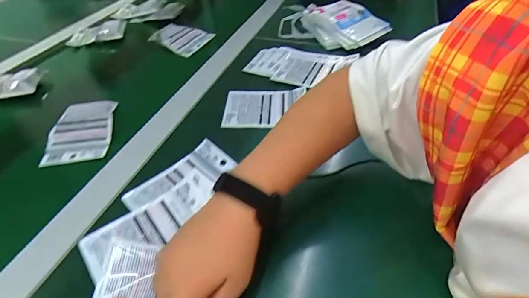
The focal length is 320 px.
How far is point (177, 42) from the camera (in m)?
0.773
